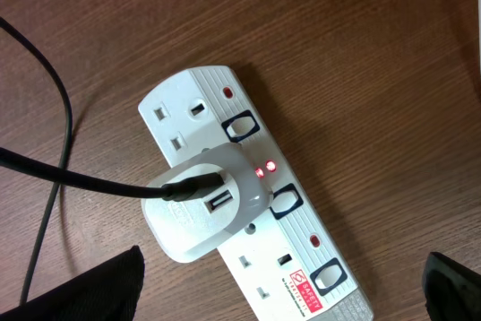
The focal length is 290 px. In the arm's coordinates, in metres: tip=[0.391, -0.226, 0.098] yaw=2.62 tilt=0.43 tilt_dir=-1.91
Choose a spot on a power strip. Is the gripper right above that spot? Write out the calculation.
Power strip: pixel (285, 263)
Going straight down, the gripper lands at: (295, 214)
Error right in the image: about -0.007 m
Error up in the image: about -0.030 m
Image right, in the arm's axes = (cos(yaw), sin(yaw)) = (cos(2.62), sin(2.62)) = (-0.867, 0.498)
Image up, in the arm's axes = (-sin(yaw), cos(yaw)) = (-0.498, -0.867)
Move = error right * image right + error up * image up = -0.007 * (-0.867, 0.498) + (-0.030) * (-0.498, -0.867) = (0.021, 0.023) m
Target = tip + move = (0.391, -0.226) + (0.021, 0.023) = (0.412, -0.203) m
Length of the move = sqrt(0.021^2 + 0.023^2) = 0.031 m
Lined up (within 0.02 m)? 0.031 >= 0.02, so no
